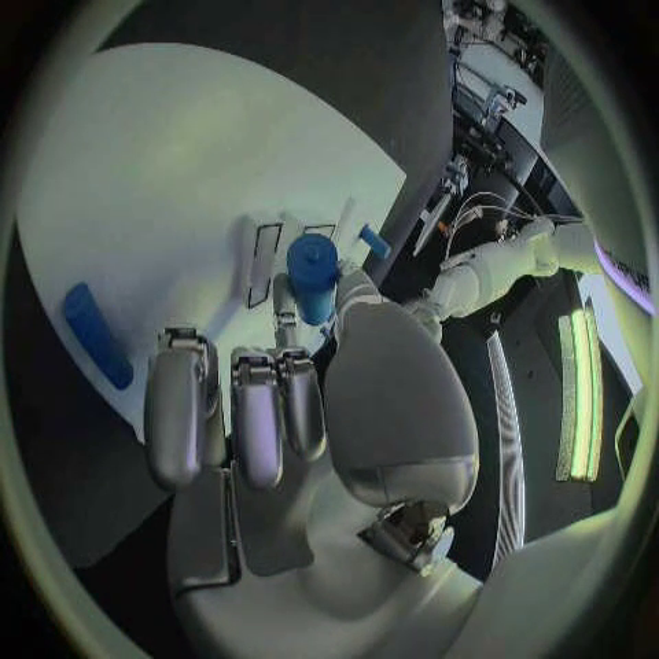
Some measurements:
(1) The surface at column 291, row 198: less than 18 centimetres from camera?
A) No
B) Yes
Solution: B
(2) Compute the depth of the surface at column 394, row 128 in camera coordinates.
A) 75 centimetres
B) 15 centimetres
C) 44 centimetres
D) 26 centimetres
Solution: B
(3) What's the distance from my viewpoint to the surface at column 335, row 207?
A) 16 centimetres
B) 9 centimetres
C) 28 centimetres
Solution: A
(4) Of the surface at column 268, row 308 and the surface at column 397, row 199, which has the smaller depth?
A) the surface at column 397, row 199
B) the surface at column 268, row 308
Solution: B
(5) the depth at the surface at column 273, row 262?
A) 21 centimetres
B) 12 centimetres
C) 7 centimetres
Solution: B
